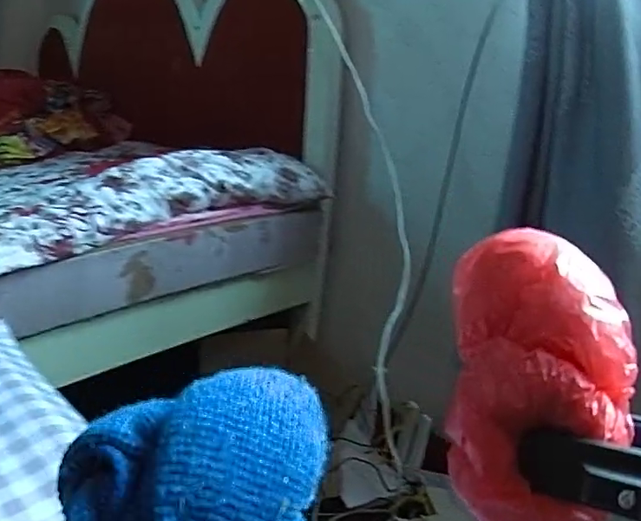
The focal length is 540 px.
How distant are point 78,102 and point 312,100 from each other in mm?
753

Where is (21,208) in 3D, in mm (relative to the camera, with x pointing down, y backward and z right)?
(-94, -673, -412)

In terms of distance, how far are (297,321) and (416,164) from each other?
41.9 centimetres

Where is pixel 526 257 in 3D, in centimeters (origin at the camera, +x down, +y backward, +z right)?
(-0.5, -16.2, 6.6)

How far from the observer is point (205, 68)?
1.20 meters

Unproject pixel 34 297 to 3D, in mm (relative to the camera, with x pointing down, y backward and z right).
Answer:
(36, -620, -366)

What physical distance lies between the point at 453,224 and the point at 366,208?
0.609ft

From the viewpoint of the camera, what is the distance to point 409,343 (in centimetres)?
103.9

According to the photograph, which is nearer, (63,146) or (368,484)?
(368,484)

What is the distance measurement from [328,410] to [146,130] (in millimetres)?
909

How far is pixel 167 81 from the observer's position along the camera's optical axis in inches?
50.94

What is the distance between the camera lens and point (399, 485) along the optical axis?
90.3 centimetres

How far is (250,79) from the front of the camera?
3.679ft

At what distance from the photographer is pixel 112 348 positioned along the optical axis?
75.4 cm

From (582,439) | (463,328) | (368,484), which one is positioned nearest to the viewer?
(582,439)

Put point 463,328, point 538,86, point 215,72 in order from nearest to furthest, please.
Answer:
point 463,328, point 538,86, point 215,72

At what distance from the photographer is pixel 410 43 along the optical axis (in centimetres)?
93.3

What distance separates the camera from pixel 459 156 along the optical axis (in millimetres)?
918

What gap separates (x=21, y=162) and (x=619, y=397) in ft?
4.52

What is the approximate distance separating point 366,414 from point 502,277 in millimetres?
970

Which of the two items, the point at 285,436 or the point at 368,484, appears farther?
the point at 368,484

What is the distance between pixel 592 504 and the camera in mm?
121

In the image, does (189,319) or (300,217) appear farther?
(300,217)
